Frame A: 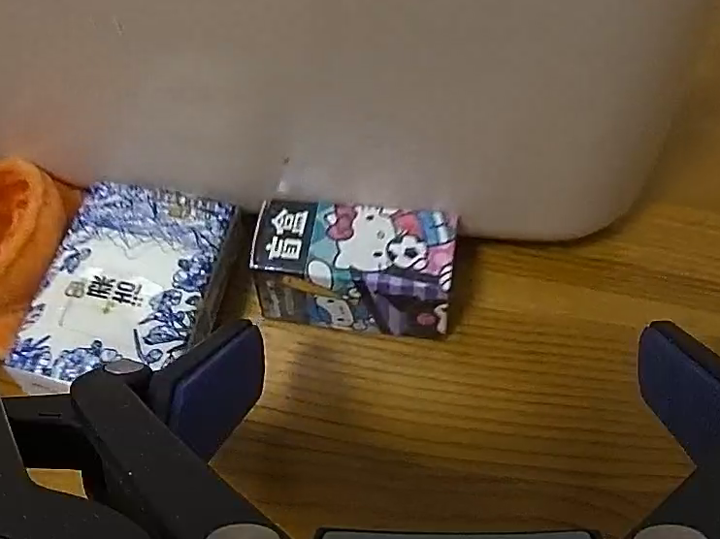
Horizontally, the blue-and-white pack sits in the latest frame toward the left.
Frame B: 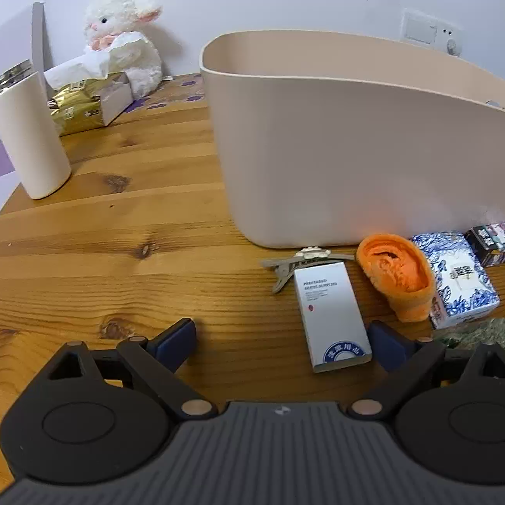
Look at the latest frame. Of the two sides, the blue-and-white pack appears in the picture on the right.
